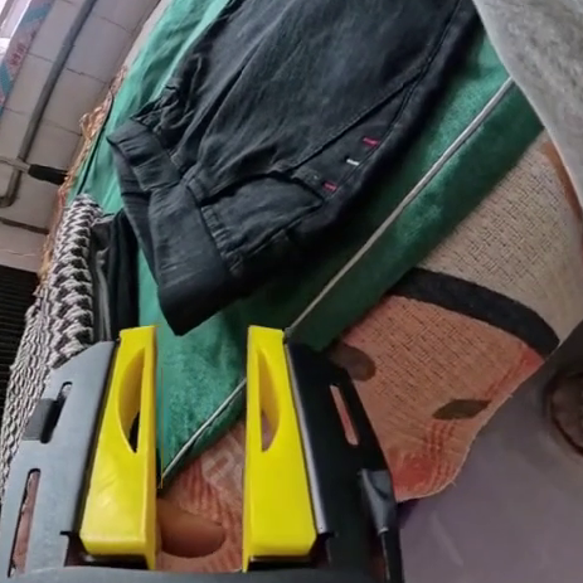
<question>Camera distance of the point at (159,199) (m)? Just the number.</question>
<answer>0.389</answer>
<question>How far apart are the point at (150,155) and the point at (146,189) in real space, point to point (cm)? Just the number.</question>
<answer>7.7</answer>
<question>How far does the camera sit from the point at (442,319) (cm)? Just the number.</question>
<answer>26.0</answer>
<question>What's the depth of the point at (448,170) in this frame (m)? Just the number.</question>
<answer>0.243</answer>
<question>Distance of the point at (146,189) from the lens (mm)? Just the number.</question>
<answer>410</answer>
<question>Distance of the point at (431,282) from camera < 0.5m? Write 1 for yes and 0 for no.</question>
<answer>1</answer>
